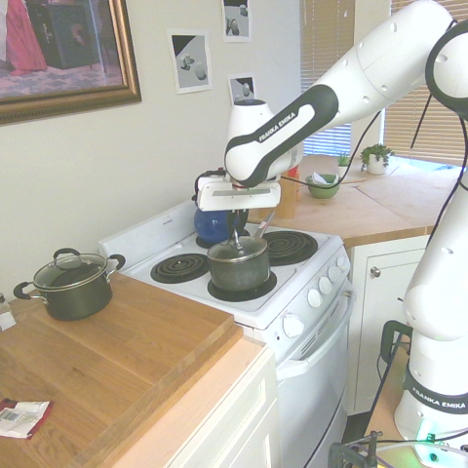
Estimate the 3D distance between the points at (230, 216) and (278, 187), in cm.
13.5
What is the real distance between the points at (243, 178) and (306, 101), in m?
0.183
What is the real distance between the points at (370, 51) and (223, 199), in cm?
45.1
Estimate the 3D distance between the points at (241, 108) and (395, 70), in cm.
32.0
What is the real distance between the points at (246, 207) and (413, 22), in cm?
51.6
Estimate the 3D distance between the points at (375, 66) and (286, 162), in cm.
24.7
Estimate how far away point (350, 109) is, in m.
0.611
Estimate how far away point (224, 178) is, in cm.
88.5
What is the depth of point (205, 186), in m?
0.879
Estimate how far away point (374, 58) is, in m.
0.560
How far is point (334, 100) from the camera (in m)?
0.602
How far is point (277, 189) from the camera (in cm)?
92.2
